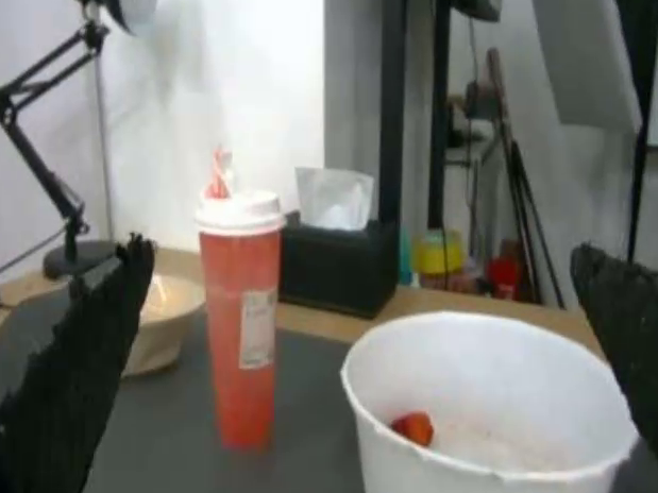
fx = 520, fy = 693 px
- Estimate how far the spot at column 87, row 401 lies from the spot at column 382, row 193 in the physical scene.
- around 39.5 inches
- Say the depth of the spot at column 515, row 82.
- around 115.6 inches
- In this picture, how far from the camera is the spot at column 253, row 332?
- around 19.4 inches
- Looking at this photo, what's the depth of the spot at column 526, row 69?
- around 114.2 inches
- Which has the lower depth value, the spot at column 87, row 401 or the spot at column 186, row 50?
- the spot at column 87, row 401
